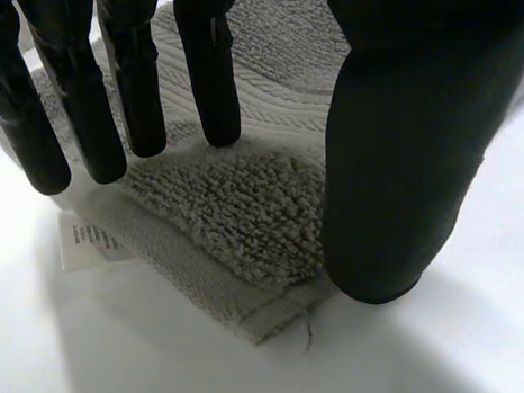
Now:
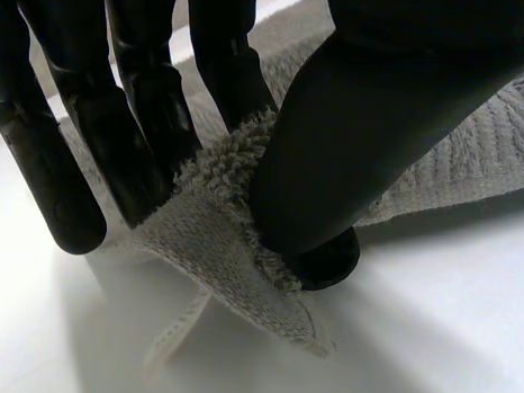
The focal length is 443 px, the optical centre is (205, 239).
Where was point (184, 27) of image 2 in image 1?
out of view
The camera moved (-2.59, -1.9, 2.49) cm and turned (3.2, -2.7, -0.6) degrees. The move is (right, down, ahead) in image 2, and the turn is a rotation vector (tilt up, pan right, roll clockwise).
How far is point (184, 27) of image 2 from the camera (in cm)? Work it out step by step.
Match in image 1: out of view, so can't triangulate
Estimated depth ≈ 63.3 cm
